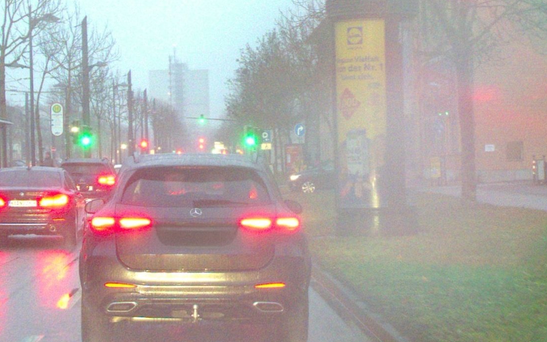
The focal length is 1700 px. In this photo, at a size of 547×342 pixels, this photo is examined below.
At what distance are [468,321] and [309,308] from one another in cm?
219

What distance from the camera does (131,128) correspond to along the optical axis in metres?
12.9

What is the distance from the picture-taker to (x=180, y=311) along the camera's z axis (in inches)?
506

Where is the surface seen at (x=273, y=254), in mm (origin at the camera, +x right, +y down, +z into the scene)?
(2, 631, 12978)

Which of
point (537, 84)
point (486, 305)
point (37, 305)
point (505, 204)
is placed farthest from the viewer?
point (537, 84)

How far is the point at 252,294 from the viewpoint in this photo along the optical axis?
1287 centimetres

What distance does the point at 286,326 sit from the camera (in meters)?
12.9

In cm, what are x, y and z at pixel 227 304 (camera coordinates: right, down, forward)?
(-35, 100, 1288)

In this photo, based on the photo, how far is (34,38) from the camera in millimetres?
50914

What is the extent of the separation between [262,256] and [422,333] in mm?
1765

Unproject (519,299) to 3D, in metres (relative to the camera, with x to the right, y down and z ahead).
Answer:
(2.37, 1.23, 16.32)

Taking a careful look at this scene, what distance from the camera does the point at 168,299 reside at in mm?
12875

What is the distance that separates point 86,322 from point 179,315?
2.32 feet

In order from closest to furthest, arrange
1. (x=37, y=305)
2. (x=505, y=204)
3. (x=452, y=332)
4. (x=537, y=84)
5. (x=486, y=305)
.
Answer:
1. (x=37, y=305)
2. (x=452, y=332)
3. (x=486, y=305)
4. (x=505, y=204)
5. (x=537, y=84)

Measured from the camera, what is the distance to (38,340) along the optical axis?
42.2ft

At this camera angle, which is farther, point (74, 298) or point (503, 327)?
point (503, 327)

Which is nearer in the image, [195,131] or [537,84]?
[195,131]

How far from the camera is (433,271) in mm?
20488

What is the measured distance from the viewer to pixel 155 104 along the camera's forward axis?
12873 mm

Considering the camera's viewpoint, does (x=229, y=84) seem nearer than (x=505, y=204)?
Yes

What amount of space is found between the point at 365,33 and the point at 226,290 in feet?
60.2

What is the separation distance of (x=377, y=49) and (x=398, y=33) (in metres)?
0.48

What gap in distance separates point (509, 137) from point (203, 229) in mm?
65079
